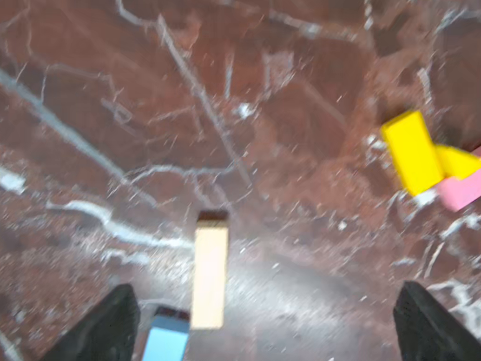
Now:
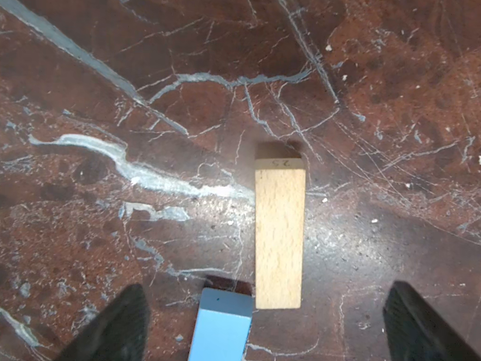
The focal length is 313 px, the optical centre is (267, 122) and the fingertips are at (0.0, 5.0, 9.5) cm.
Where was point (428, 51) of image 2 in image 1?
[304, 158]
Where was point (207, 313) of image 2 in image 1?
[156, 331]
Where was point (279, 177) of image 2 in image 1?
[211, 233]
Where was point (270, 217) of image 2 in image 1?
[204, 260]
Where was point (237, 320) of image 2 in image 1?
[177, 337]
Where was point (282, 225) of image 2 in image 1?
[212, 267]
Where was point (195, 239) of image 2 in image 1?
[152, 277]
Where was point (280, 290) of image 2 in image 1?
[209, 314]
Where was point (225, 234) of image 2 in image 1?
[174, 274]
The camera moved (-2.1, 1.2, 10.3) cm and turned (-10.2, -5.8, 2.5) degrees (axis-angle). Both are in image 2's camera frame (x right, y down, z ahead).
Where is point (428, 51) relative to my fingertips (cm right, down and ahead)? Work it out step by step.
In image 1: (304, 158)
Lens distortion: small
With the camera's turn undone = (304, 158) rotated by (10.2, 5.8, -2.5) degrees = (337, 100)
Shift in x = 337 - 428 = -91 px
Pixels from centre = 337 - 267 = 70 px
Depth = (focal length · move right - pixels from centre · move ahead) / shift = (313 · (-2.1) - 70 · 10.3) / (-91) = (-657.3 - 721) / (-91) = -1378.3 / (-91) = 15.1 cm
Right of the camera ≈ 7.7 cm
Down from the camera ≈ -3.2 cm
From the fingertips = (right, down, depth) - fingertips = (7.7, -3.2, 15.1) - (0.0, 5.0, 9.5) = (7.7, -8.2, 5.6) cm
Is that point where the fingertips would close? no
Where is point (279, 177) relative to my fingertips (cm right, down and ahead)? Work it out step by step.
In image 1: (211, 233)
Lens distortion: small
With the camera's turn undone = (211, 233) rotated by (10.2, 5.8, -2.5) degrees = (248, 174)
Shift in x = 248 - 279 = -31 px
Pixels from centre = 248 - 267 = -19 px
Depth = (focal length · move right - pixels from centre · move ahead) / shift = (313 · (-2.1) - (-19) · 10.3) / (-31) = (-657.3 - (-195.7)) / (-31) = -461.6 / (-31) = 14.9 cm
Right of the camera = (x - centre x) · depth / focal length = (279 - 267) · 14.9 / 313 = 0.6 cm
Down from the camera = (y - centre y) · depth / focal length = (177 - 122) · 14.9 / 313 = 2.6 cm
From the fingertips = (right, down, depth) - fingertips = (0.6, 2.6, 14.9) - (0.0, 5.0, 9.5) = (0.6, -2.4, 5.4) cm
Is that point where the fingertips would close? no
